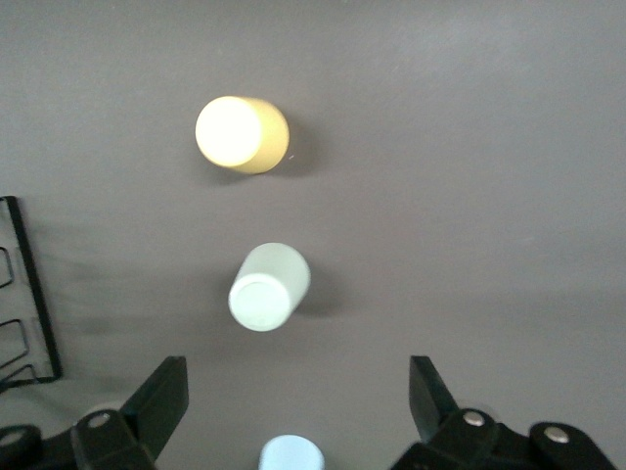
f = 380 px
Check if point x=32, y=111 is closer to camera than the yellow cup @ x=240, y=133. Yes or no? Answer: no
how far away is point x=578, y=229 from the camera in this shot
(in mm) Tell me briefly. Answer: Point x=578, y=229 is at a depth of 396 millimeters.
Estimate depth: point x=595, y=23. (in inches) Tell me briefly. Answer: Seen from the camera, point x=595, y=23 lies at a depth of 14.0 inches.
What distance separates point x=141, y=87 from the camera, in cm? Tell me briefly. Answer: Measured from the camera, point x=141, y=87 is 39.1 centimeters away.
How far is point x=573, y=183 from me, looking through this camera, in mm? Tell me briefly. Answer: Point x=573, y=183 sits 387 millimeters from the camera.
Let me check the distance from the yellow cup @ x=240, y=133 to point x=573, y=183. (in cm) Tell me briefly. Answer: As the crow flies, the yellow cup @ x=240, y=133 to point x=573, y=183 is 33.8 centimeters.
